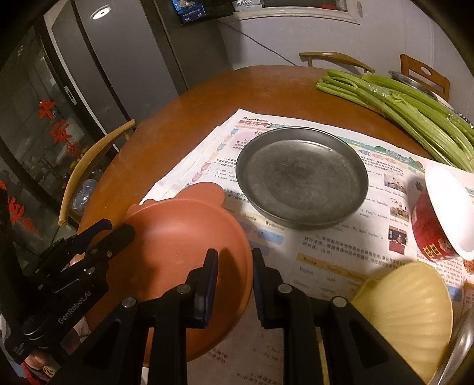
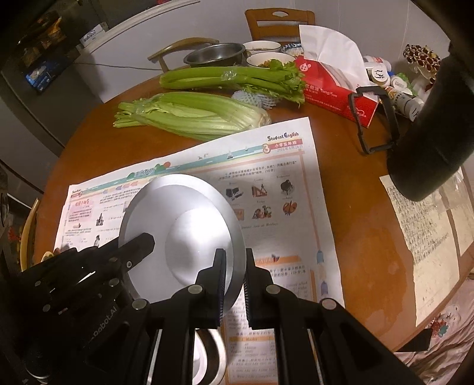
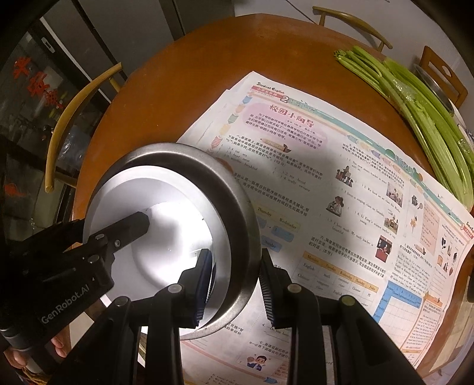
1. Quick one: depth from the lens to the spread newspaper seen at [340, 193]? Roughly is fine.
Approximately 0.18 m.
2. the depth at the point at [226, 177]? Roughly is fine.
Approximately 0.11 m.
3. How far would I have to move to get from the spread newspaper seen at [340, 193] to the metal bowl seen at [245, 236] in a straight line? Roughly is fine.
Approximately 0.14 m.
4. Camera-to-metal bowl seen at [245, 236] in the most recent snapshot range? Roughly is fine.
Approximately 0.11 m.
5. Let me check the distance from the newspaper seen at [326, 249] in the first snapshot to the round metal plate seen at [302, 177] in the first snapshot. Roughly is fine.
Approximately 0.08 m.
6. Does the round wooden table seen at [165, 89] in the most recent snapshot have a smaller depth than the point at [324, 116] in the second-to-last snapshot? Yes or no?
Yes.
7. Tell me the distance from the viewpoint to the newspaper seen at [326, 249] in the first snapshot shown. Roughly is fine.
Approximately 0.14 m.
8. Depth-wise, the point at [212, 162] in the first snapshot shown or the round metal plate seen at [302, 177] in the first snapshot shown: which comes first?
The round metal plate seen at [302, 177] in the first snapshot shown.
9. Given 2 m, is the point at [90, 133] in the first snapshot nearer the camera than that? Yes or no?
Yes.
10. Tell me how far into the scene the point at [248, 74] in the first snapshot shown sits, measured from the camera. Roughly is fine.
Approximately 0.44 m.
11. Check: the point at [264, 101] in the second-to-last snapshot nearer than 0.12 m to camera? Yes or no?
No.
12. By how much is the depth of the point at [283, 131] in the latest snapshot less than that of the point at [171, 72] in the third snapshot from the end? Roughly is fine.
0.41 m.
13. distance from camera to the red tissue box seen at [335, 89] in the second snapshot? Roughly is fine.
Approximately 0.23 m.
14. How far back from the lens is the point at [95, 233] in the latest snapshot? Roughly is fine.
Approximately 0.09 m.
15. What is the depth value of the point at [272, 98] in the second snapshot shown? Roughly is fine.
Approximately 0.28 m.
